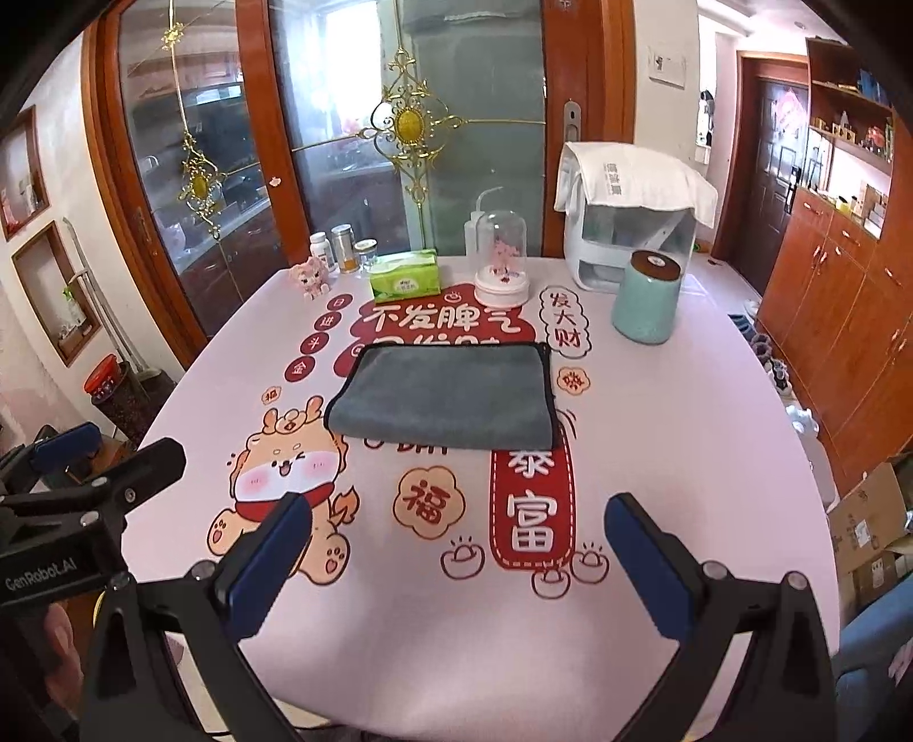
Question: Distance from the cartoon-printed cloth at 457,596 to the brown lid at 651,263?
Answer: About 53.4 cm

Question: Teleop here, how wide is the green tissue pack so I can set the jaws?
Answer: About 13.3 cm

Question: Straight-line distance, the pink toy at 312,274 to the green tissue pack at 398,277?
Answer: About 21.4 cm

